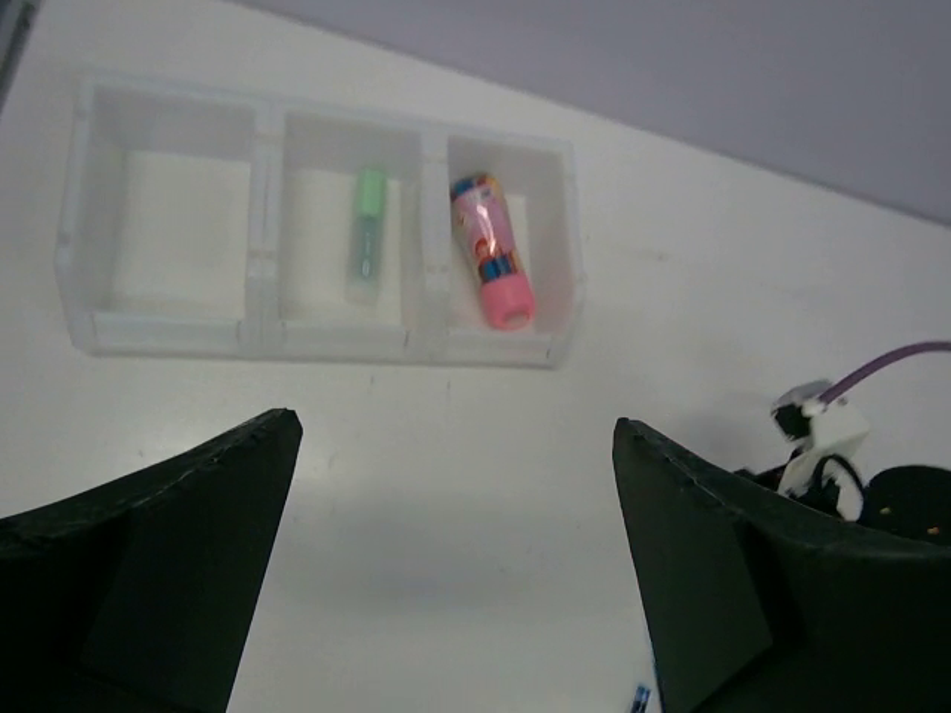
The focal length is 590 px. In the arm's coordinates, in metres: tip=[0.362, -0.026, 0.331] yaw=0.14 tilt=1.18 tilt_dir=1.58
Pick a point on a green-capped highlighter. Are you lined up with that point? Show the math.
Green-capped highlighter: at (372, 181)
Where the gripper would land if lowered vertically: (336, 492)
Offset right in the image ≈ 0.010 m
Offset up in the image ≈ 0.262 m
Image right, in the arm's axes = (cos(yaw), sin(yaw)) = (cos(0.14), sin(0.14)) = (0.990, 0.140)
Image up, in the arm's axes = (-sin(yaw), cos(yaw)) = (-0.140, 0.990)
Move = offset right × image right + offset up × image up = 0.010 × (0.990, 0.140) + 0.262 × (-0.140, 0.990) = (-0.027, 0.261) m
Target = tip + move = (0.362, -0.026) + (-0.027, 0.261) = (0.335, 0.235) m
Distance to move = √((-0.027)² + 0.261²) = 0.262 m
Lined up (within 0.02 m)? 0.262 ≥ 0.02, so no
